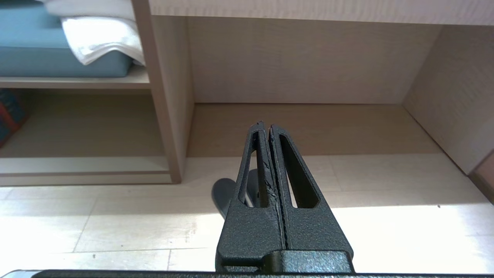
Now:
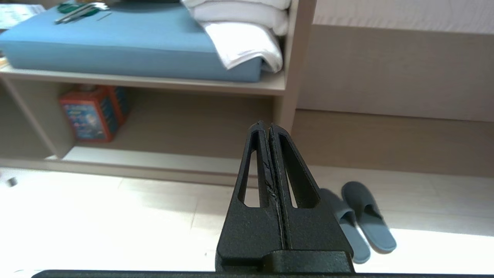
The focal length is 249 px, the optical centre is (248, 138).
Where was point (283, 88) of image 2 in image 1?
[148, 81]
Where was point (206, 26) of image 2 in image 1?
[63, 21]
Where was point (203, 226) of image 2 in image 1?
[96, 228]
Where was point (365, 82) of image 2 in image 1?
[274, 72]
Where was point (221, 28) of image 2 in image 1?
[78, 23]
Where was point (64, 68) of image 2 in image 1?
out of view
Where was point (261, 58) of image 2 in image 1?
[120, 52]
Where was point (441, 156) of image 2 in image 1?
[344, 137]
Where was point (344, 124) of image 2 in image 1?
[258, 115]
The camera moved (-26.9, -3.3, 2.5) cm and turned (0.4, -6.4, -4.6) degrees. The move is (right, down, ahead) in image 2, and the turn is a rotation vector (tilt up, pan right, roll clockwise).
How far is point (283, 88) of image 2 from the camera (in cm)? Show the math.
In image 1: (148, 81)
Lens distortion: small
With the camera's turn undone = (148, 81) rotated by (-0.4, 6.4, 4.6) degrees = (184, 78)
Disparity in x = 184 - 283 = -99 px
Pixels from centre = 184 - 248 = -64 px
Depth = (focal length · move right - pixels from centre · move ahead) / disparity = (249 · (-26.9) - (-64) · 2.5) / (-99) = (-6698.1 - (-160)) / (-99) = -6538.1 / (-99) = 66.0 cm
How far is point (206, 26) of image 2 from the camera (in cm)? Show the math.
In image 1: (63, 21)
Lens distortion: small
With the camera's turn undone = (63, 21) rotated by (-0.4, 6.4, 4.6) degrees = (112, 19)
Disparity in x = 112 - 206 = -94 px
Pixels from centre = 112 - 248 = -136 px
Depth = (focal length · move right - pixels from centre · move ahead) / disparity = (249 · (-26.9) - (-136) · 2.5) / (-94) = (-6698.1 - (-340)) / (-94) = -6358.1 / (-94) = 67.6 cm
